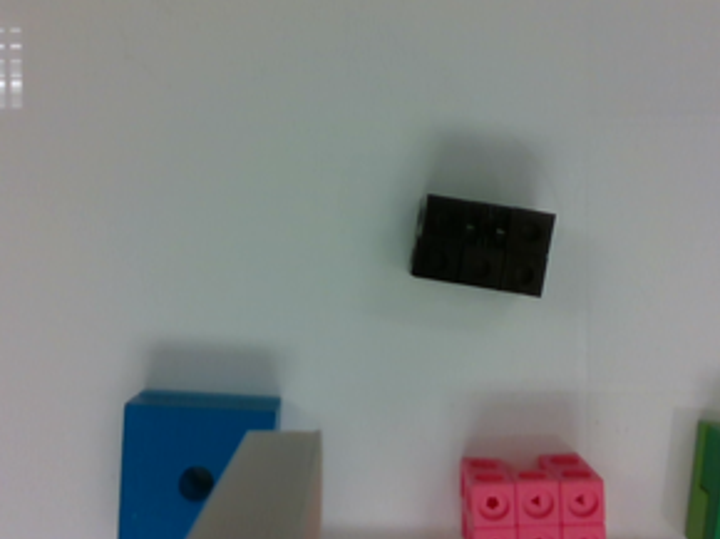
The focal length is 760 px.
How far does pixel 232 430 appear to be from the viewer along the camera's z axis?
34.2 cm

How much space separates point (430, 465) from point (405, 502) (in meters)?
0.022

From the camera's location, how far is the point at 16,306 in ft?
1.237

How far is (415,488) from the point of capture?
1.223 feet

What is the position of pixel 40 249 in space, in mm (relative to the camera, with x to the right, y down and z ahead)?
(-157, -10, 377)

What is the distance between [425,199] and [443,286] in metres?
0.051

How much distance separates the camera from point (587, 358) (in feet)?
1.225

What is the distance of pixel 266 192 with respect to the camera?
0.376m

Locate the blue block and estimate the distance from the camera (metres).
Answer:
[177,455], 0.341 metres

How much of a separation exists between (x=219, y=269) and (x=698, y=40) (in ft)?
0.857

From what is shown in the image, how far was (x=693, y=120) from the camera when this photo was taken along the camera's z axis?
37.6cm

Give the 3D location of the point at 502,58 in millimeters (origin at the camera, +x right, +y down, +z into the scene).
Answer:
(71, -104, 376)

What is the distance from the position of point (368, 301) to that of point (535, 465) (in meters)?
0.113

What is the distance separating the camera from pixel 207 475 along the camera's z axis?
1.145ft

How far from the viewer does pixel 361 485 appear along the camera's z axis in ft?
1.223
